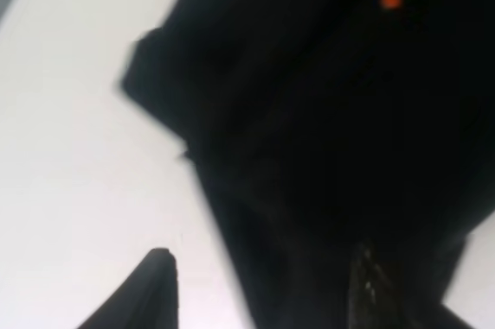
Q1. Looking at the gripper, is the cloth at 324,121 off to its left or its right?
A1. right

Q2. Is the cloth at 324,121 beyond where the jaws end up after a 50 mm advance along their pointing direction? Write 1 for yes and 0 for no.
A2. 1

